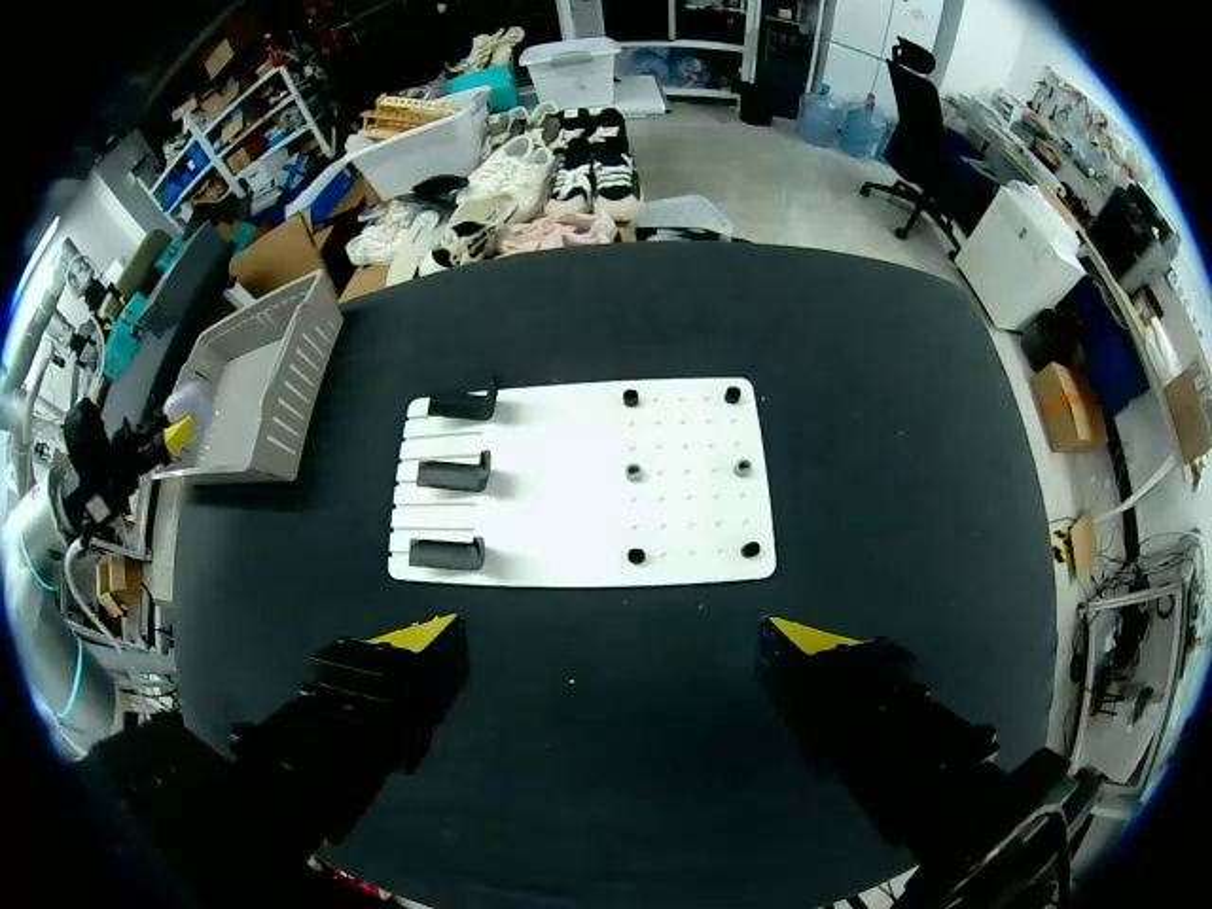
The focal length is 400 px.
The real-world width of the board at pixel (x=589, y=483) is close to 6.3 in.
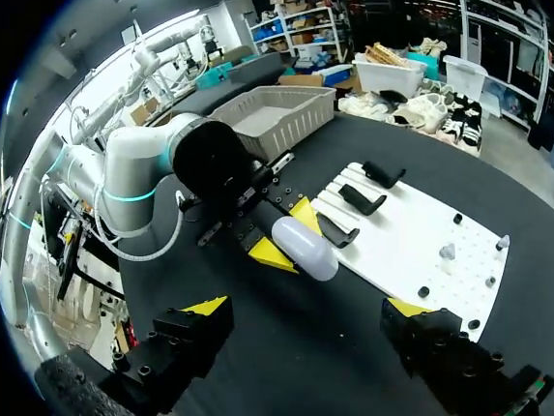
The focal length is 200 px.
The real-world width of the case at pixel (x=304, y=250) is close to 0.9 in.
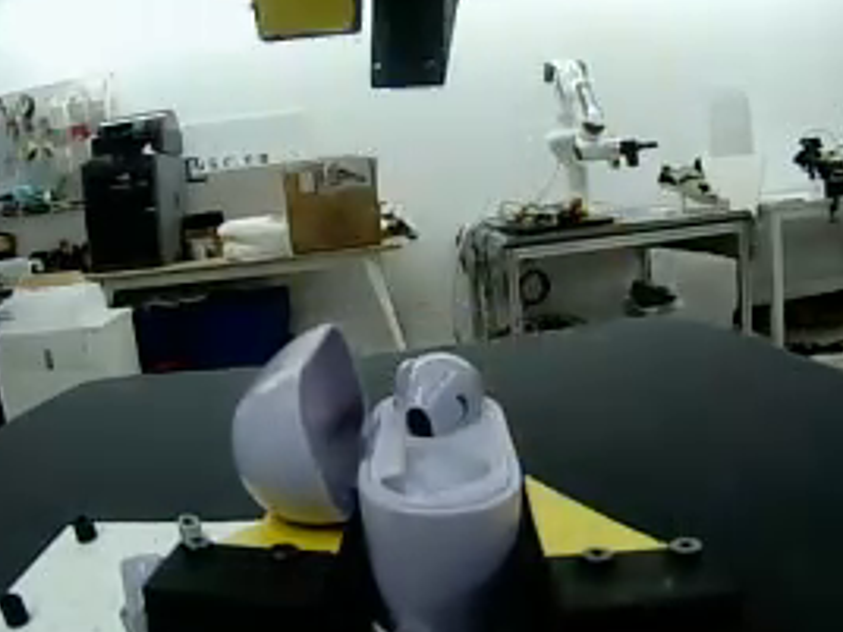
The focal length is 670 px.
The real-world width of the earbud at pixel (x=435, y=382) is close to 0.5 in.
